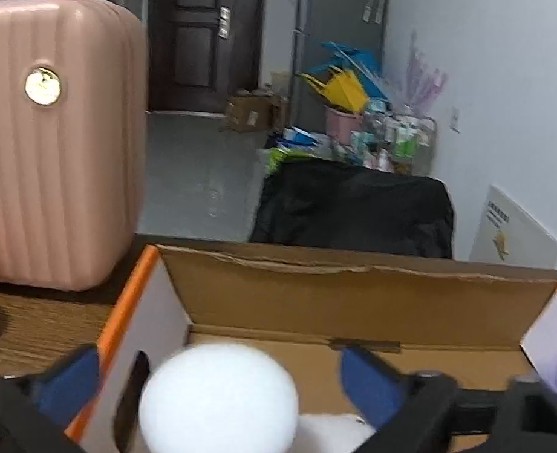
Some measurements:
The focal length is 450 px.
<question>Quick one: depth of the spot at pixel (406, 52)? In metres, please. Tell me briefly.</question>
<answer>The camera is 2.216 metres from the spot at pixel (406, 52).</answer>
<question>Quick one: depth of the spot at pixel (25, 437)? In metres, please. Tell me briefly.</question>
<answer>The camera is 0.064 metres from the spot at pixel (25, 437).</answer>
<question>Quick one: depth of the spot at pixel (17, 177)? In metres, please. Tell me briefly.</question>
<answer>The camera is 0.283 metres from the spot at pixel (17, 177).</answer>
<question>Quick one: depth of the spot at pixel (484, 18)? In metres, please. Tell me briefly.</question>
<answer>The camera is 1.380 metres from the spot at pixel (484, 18).</answer>
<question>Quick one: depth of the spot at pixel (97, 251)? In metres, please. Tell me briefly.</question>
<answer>The camera is 0.318 metres from the spot at pixel (97, 251).</answer>
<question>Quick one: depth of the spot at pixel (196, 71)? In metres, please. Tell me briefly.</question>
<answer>The camera is 4.286 metres from the spot at pixel (196, 71).</answer>
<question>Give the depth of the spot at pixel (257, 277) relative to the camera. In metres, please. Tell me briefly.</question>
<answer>I'd estimate 0.308 metres.</answer>
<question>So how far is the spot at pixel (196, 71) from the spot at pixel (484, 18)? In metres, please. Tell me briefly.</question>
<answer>~3.393 metres</answer>
